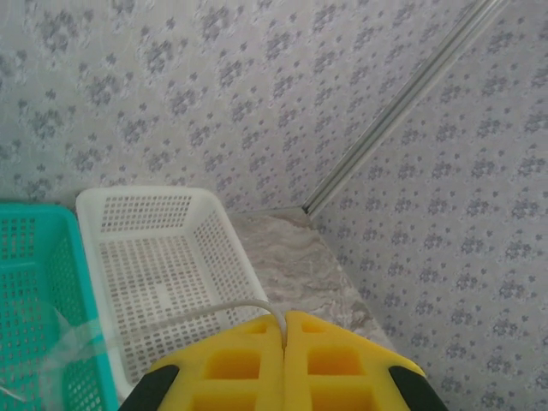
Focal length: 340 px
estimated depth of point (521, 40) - 66cm
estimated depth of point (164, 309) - 59cm
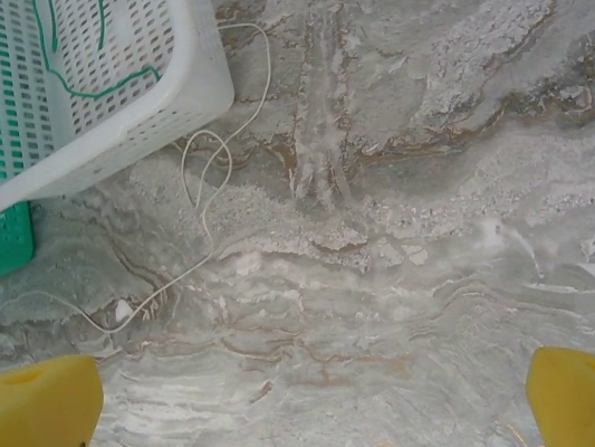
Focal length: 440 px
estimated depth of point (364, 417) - 28cm
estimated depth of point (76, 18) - 43cm
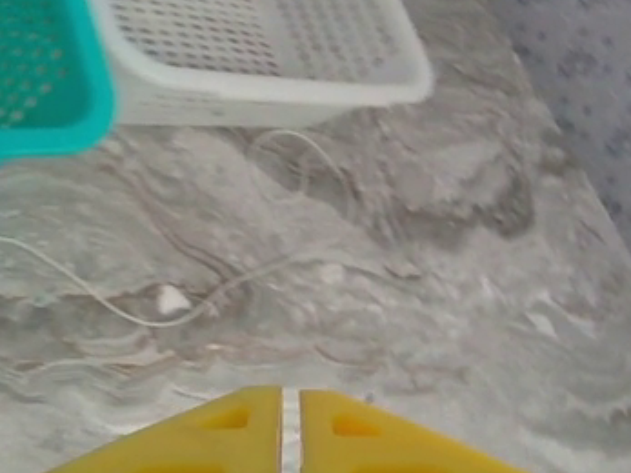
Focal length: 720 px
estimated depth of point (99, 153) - 44cm
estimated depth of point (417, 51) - 52cm
